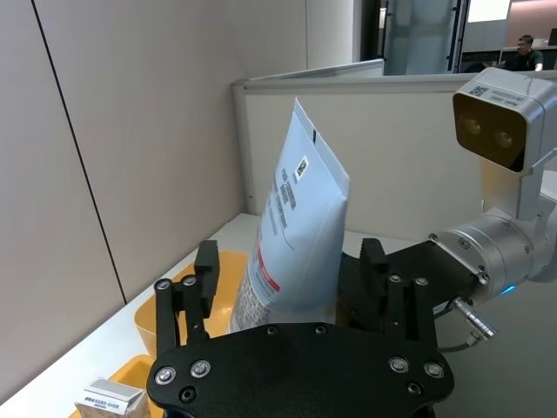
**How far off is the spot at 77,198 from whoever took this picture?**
Approximately 492 mm.

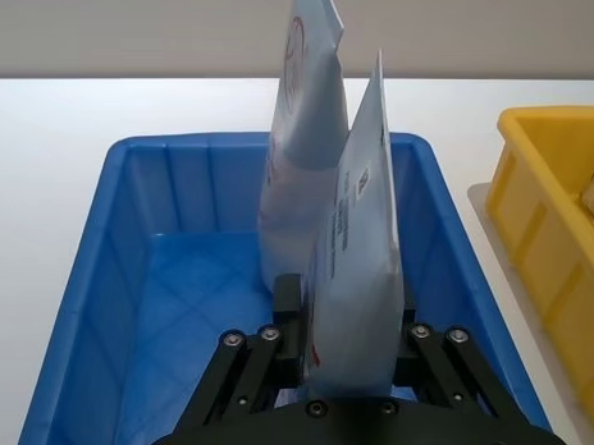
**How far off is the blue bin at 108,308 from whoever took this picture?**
Approximately 251 mm.

